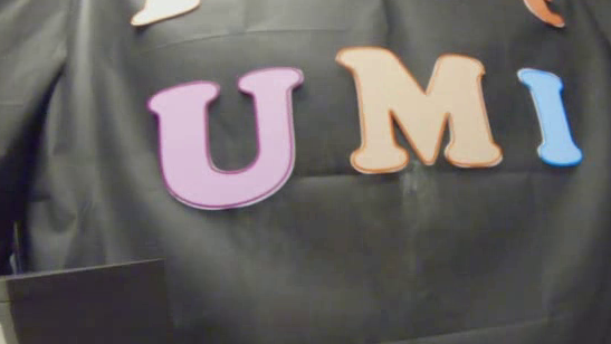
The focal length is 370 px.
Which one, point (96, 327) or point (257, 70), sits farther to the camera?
point (257, 70)

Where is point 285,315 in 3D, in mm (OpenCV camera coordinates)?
(-43, 300, 628)

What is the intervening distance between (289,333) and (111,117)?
0.637 m

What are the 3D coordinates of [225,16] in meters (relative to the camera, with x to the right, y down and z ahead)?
(-0.193, -0.428, 0.772)

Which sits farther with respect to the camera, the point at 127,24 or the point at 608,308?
the point at 127,24

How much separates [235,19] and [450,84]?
1.632ft

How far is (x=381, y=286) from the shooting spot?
0.636 meters

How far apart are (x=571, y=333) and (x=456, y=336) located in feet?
1.020

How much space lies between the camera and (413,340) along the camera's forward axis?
0.609 meters

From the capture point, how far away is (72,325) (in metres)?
0.265

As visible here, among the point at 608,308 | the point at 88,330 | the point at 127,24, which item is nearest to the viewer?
the point at 88,330

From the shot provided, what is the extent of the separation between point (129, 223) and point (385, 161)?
520 millimetres

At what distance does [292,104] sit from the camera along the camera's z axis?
2.352 feet

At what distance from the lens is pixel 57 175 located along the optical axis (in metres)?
0.665

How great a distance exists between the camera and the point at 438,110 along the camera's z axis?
70.4 centimetres

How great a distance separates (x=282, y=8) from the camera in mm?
772

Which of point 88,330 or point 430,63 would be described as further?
point 430,63

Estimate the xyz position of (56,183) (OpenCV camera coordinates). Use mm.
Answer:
(-536, -14, 660)

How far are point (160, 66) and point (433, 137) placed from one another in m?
0.607

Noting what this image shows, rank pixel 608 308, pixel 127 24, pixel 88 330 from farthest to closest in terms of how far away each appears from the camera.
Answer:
1. pixel 127 24
2. pixel 608 308
3. pixel 88 330

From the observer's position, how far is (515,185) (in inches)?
26.63

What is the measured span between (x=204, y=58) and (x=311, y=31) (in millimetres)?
230

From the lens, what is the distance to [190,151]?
2.296ft
